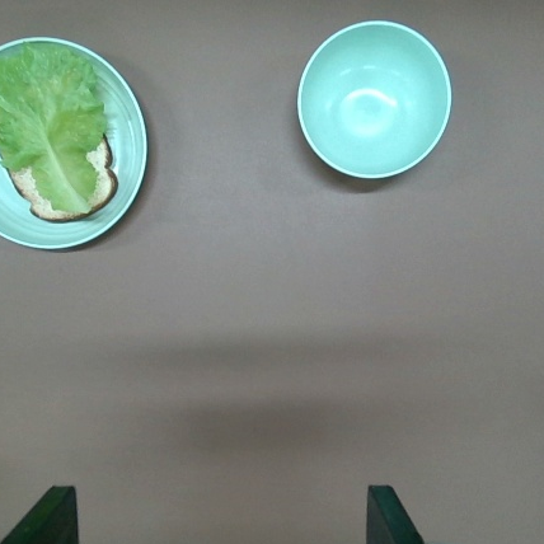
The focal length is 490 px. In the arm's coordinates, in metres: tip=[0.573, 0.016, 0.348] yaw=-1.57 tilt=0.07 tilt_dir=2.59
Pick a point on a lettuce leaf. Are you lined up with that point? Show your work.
Lettuce leaf: pixel (48, 121)
Where the gripper would land: (257, 319)
Gap right in the image ~ -0.192 m
Gap up in the image ~ 0.197 m
Image right, in the arm's axes = (cos(yaw), sin(yaw)) = (cos(-1.57), sin(-1.57)) = (0.001, -1.000)
Image up, in the arm's axes = (-sin(yaw), cos(yaw)) = (1.000, 0.001)
Move = gap right * image right + gap up * image up = -0.192 * (0.001, -1.000) + 0.197 * (1.000, 0.001) = (0.197, 0.192) m
Goal = tip + move = (0.573, 0.016) + (0.197, 0.192) = (0.770, 0.208) m
Distance to move = sqrt(0.197**2 + 0.192**2) = 0.275 m
Lined up (within 0.02 m)? 0.275 >= 0.02, so no
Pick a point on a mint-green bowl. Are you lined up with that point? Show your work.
Mint-green bowl: pixel (375, 83)
Where the gripper would land: (257, 319)
Gap right in the image ~ 0.117 m
Gap up in the image ~ 0.228 m
Image right, in the arm's axes = (cos(yaw), sin(yaw)) = (cos(-1.57), sin(-1.57)) = (0.001, -1.000)
Image up, in the arm's axes = (-sin(yaw), cos(yaw)) = (1.000, 0.001)
Move = gap right * image right + gap up * image up = 0.117 * (0.001, -1.000) + 0.228 * (1.000, 0.001) = (0.228, -0.117) m
Goal = tip + move = (0.573, 0.016) + (0.228, -0.117) = (0.801, -0.101) m
Distance to move = sqrt(0.228**2 + (-0.117)**2) = 0.256 m
Lined up (within 0.02 m)? 0.256 >= 0.02, so no
